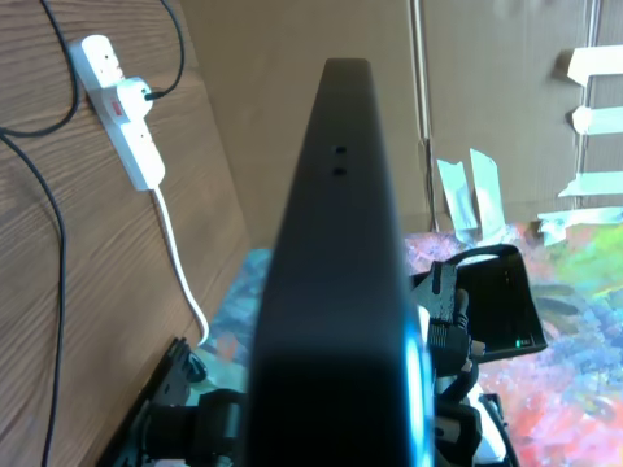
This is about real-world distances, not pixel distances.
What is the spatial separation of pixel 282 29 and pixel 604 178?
728 mm

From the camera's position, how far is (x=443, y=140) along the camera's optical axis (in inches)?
34.16

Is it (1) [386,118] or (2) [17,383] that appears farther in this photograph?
(1) [386,118]

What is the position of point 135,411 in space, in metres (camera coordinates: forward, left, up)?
(0.563, 0.232, -0.236)

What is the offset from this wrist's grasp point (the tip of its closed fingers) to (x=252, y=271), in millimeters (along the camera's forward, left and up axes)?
(1007, 155, -65)

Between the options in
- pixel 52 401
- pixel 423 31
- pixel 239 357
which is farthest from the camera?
pixel 239 357

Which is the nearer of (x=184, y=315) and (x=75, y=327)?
(x=75, y=327)

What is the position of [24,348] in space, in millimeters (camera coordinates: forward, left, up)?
(420, 281, -113)

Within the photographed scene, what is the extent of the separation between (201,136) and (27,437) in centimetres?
58.1

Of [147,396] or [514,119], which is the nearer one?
[147,396]

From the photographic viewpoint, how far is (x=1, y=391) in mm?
394

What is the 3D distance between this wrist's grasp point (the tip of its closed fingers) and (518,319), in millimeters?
184

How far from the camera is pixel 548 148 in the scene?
0.845 meters

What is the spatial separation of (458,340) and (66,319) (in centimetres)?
42.7

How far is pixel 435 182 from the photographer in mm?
912

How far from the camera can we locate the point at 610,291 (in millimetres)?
983

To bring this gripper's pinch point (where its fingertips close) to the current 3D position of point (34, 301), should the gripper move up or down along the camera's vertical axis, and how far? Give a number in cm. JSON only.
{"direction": "down", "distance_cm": 3.5}

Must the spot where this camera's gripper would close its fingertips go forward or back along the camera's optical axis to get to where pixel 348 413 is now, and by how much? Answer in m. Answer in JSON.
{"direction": "back", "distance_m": 0.051}

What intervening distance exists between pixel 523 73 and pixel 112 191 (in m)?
0.747

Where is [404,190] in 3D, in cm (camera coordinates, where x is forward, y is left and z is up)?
(93.0, -20.6, 9.6)

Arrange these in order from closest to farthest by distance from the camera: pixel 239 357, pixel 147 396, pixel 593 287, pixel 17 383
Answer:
pixel 17 383, pixel 147 396, pixel 593 287, pixel 239 357

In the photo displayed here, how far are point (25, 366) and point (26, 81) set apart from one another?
11.68 inches

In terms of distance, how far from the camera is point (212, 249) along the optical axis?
2.723 feet

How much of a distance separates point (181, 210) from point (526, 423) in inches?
46.10

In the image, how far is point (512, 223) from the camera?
93.3cm

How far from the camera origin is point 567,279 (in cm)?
98.3

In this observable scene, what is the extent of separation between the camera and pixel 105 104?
53.7 centimetres
